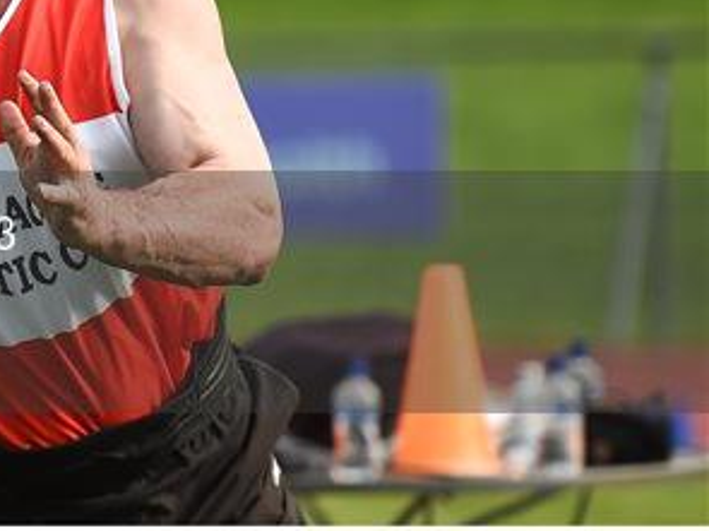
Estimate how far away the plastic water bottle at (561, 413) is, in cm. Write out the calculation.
Edges: (562, 353), (562, 473)
Physical size ≈ 28.5 cm
Size in pixels = 473 - 353 = 120 px
Focal length ≈ 5670 px
Distance from the camera = focal length * physical size / size in pixels = 5670 * 28.5 / 120 = 1346.6 cm
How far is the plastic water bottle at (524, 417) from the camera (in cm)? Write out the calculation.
Edges: (537, 359), (516, 475)
Physical size ≈ 28.3 cm
Size in pixels = sqrt((537 - 516)^2 + (475 - 359)^2) = 118 px
Distance from the camera = focal length * physical size / size in pixels = 5670 * 28.3 / 118 = 1359.8 cm
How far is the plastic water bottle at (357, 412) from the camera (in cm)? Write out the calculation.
Edges: (357, 357), (357, 481)
Physical size ≈ 29.8 cm
Size in pixels = 481 - 357 = 124 px
Distance from the camera = focal length * physical size / size in pixels = 5670 * 29.8 / 124 = 1362.6 cm
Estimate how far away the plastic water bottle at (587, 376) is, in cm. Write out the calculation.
Edges: (573, 339), (598, 403)
Physical size ≈ 17.6 cm
Size in pixels = sqrt((598 - 573)^2 + (403 - 339)^2) = 69 px
Distance from the camera = focal length * physical size / size in pixels = 5670 * 17.6 / 69 = 1446.3 cm
